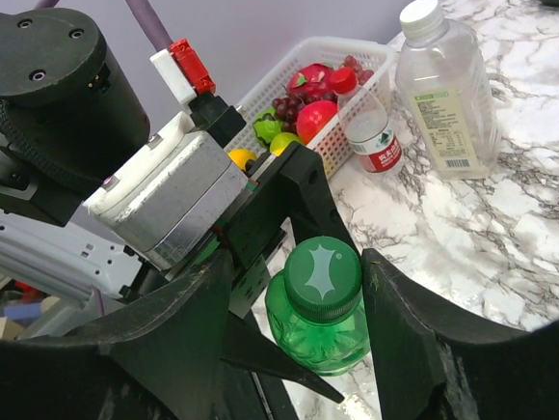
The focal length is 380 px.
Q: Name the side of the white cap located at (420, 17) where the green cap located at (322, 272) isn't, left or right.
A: Right.
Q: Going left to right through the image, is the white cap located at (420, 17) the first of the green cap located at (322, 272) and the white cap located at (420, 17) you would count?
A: No.
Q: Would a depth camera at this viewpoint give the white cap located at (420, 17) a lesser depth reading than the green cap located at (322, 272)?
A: No.
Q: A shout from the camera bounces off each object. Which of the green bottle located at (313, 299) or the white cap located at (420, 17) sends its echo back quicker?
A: The green bottle.
